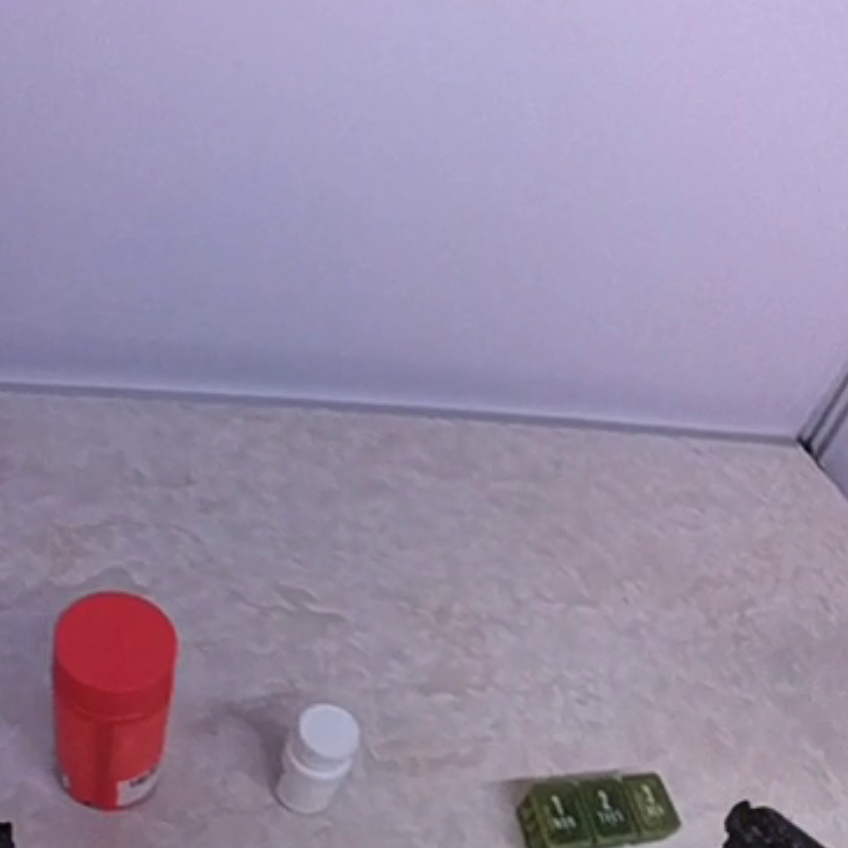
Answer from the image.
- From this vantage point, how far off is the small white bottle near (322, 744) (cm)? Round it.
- 36 centimetres
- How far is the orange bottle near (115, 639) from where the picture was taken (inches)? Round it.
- 12 inches
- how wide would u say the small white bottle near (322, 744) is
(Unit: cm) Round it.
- 3 centimetres
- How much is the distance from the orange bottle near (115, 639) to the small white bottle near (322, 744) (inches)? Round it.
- 4 inches
